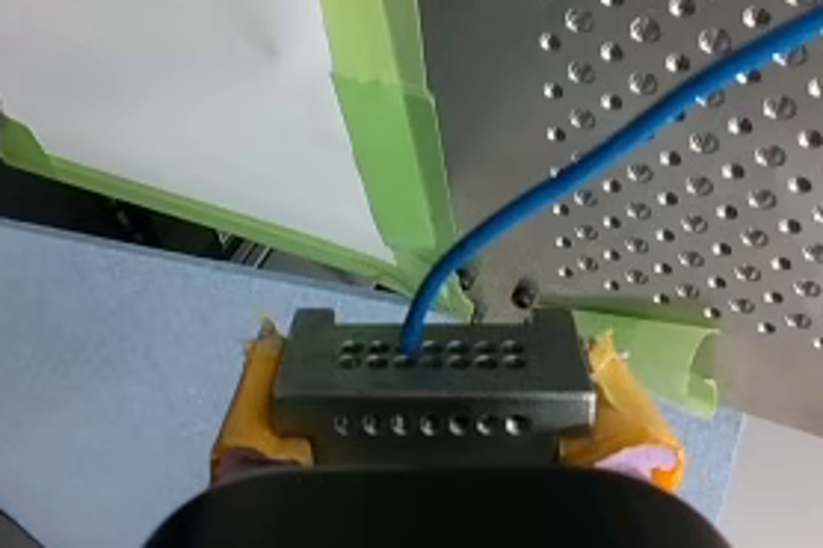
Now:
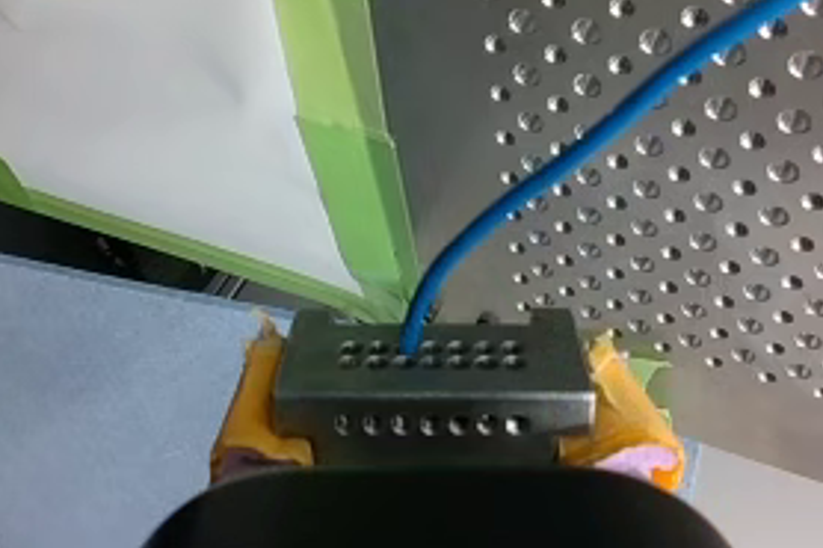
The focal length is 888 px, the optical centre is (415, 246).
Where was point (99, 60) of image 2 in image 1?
[126, 19]
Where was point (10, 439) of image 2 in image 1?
[34, 413]
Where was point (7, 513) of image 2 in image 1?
[31, 488]
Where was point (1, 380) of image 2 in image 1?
[25, 352]
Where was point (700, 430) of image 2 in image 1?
[747, 399]
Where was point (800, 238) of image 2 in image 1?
out of view
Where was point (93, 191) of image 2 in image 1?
[118, 158]
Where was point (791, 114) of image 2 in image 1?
out of view
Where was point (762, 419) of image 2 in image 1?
[813, 387]
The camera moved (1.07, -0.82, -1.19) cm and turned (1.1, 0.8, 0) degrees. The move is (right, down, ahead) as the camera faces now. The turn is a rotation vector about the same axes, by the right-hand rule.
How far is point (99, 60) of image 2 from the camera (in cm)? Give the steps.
Same point in image 1: (126, 19)
Lens distortion: small
Corrected for the turn = (126, 19) rotated by (-1.1, -0.8, 0) degrees = (114, 36)
Shift in y = 36 - 60 = -24 px
Pixels from centre = 36 - 246 = -210 px
Depth = (focal length * move down - pixels from centre * move ahead) / shift = (888 * (-0.82) - (-210) * (-1.19)) / (-24) = (-728.16 - 249.9) / (-24) = -978.06 / (-24) = 40.8 cm
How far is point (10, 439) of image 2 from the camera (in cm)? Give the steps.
Same point in image 1: (34, 413)
Lens distortion: small
Corrected for the turn = (34, 413) rotated by (-1.1, -0.8, 0) degrees = (18, 432)
Shift in x = 18 - 10 = 8 px, too small to triangulate
Depth: about 69.3 cm
